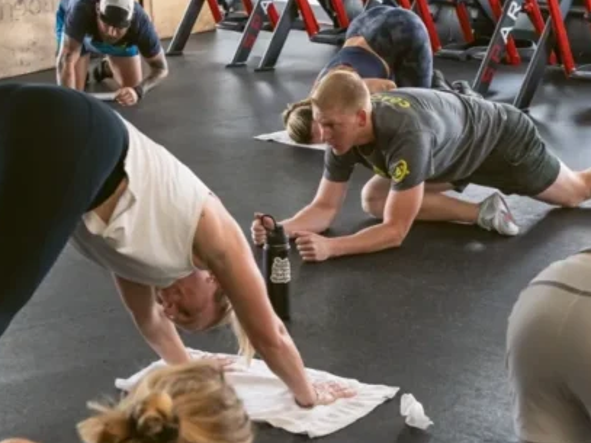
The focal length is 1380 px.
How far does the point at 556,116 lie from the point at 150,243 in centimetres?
466

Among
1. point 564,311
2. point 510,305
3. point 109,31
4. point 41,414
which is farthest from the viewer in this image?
point 109,31

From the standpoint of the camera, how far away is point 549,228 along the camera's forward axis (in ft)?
16.2

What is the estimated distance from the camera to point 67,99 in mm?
2437

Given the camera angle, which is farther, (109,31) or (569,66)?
(569,66)

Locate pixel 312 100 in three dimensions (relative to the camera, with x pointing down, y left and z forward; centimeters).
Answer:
(-35, -5, 402)

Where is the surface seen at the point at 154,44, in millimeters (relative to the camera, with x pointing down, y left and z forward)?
(-838, 666, 6550)

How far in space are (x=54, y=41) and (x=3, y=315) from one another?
6.50m

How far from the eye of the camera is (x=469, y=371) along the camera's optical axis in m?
3.58

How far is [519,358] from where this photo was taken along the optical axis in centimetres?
216

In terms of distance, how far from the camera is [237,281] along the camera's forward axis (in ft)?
8.75

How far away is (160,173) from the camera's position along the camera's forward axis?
258 cm

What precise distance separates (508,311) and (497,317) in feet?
0.13

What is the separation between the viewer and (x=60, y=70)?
6590 millimetres

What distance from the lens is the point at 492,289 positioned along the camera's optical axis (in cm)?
426

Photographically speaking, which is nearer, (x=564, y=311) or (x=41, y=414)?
(x=564, y=311)

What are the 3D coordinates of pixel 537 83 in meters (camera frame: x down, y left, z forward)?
(-0.71, -1.25, 7.05)

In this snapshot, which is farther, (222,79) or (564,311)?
(222,79)

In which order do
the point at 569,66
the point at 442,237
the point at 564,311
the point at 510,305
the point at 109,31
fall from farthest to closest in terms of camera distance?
1. the point at 569,66
2. the point at 109,31
3. the point at 442,237
4. the point at 510,305
5. the point at 564,311

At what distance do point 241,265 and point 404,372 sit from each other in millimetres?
1047

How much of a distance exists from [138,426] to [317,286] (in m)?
2.70

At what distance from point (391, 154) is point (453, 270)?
0.48m

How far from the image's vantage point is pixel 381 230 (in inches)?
178
